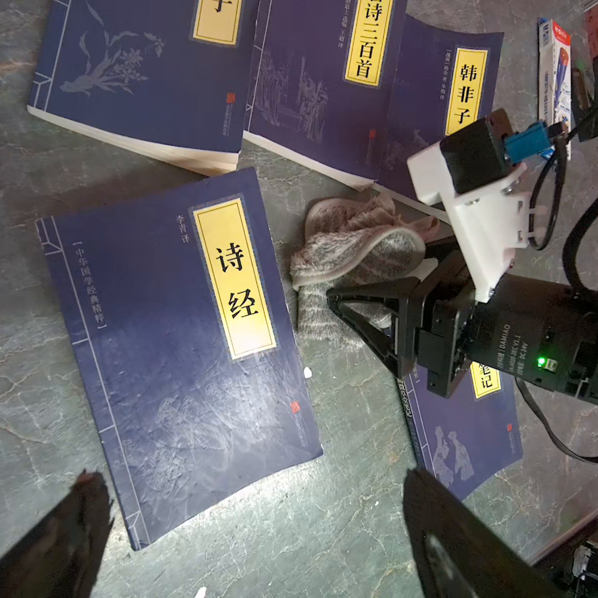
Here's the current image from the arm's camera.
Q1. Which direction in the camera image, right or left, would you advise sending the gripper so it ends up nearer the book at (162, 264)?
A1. Left

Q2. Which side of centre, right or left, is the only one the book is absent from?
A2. Right

